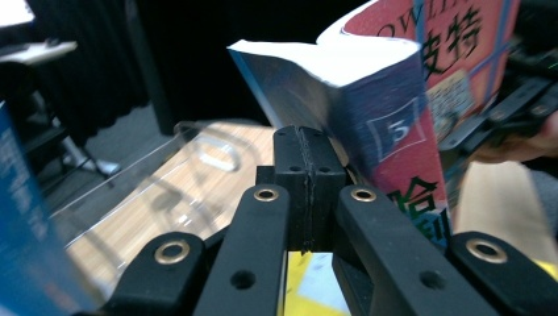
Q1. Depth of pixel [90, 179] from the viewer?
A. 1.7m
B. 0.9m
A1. A.

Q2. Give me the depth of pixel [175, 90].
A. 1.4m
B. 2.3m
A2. A.

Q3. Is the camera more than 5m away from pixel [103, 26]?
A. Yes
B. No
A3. B.

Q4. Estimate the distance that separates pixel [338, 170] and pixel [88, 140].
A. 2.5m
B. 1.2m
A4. A.

